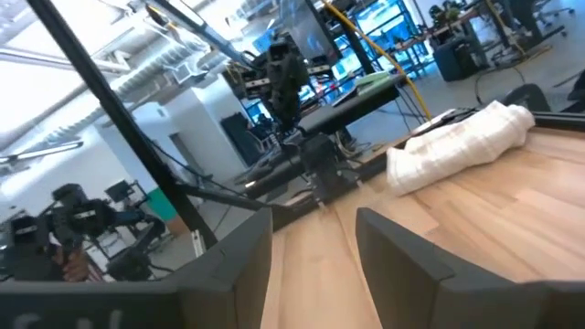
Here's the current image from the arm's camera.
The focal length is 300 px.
Query: How much farther off is point <505, 70> than point <520, 138>? [cm]
Result: 324 cm
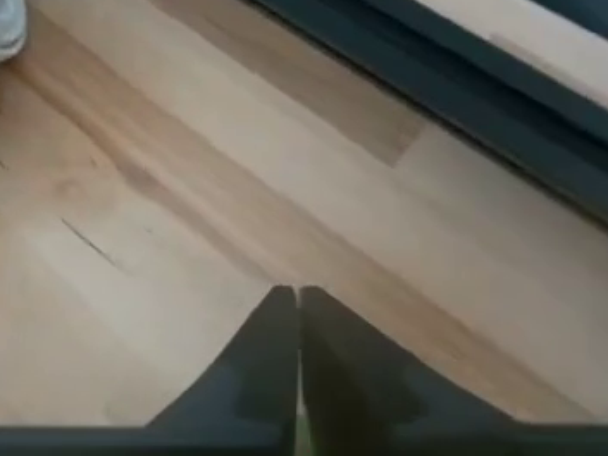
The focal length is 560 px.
Query: How much farther off is point <352, 214> than point <314, 345>? [cm]
Result: 7 cm
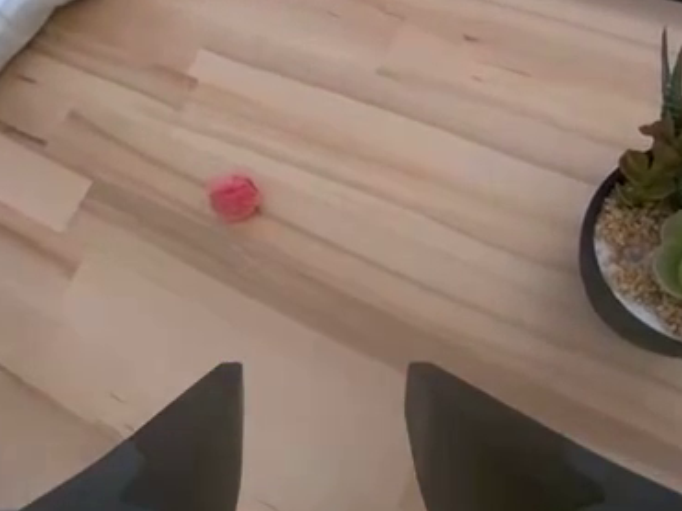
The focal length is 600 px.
Query: How much farther off is point <124, 177> than point <631, 153>? [cm]
Result: 11 cm
